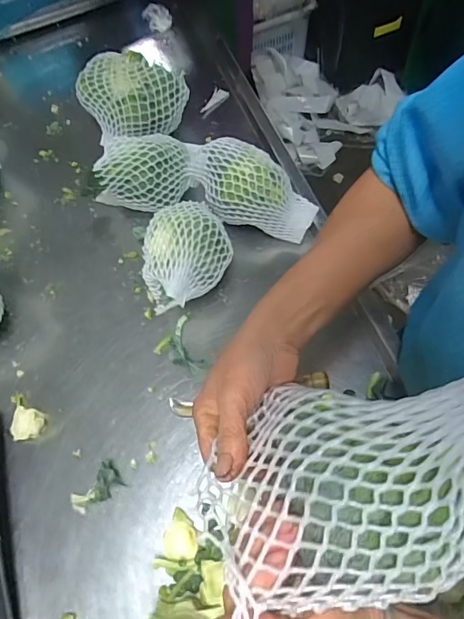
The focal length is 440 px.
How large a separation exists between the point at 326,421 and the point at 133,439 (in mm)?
376

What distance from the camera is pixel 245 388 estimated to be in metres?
0.32

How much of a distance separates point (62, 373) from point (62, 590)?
254 millimetres

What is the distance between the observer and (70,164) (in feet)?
2.51

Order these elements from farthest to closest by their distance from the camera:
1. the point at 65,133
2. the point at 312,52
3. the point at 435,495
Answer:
1. the point at 312,52
2. the point at 65,133
3. the point at 435,495

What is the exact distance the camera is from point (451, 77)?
28.2cm

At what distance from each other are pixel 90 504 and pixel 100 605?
0.341 ft

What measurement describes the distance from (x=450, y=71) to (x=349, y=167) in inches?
56.46

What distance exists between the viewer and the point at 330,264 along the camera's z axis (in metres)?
0.35

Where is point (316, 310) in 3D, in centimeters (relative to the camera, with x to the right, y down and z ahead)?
(6.9, 0.1, 35.3)

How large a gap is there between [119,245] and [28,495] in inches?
14.39

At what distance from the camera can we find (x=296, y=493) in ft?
0.79

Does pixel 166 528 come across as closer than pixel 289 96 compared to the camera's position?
Yes

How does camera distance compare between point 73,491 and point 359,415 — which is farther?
point 73,491

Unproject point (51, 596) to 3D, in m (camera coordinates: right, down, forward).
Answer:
(-0.199, 0.317, 0.500)

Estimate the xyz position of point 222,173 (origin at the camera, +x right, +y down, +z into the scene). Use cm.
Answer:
(-1.3, -18.8, 59.6)

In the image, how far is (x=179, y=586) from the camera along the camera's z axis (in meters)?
0.49

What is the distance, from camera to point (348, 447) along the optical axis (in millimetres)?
235

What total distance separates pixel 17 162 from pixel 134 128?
25.5 cm

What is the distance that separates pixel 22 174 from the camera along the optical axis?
2.586 ft

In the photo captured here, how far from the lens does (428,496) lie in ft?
0.72

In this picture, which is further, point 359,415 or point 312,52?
point 312,52

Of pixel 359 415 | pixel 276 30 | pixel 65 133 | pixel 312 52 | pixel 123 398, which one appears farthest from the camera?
pixel 312 52
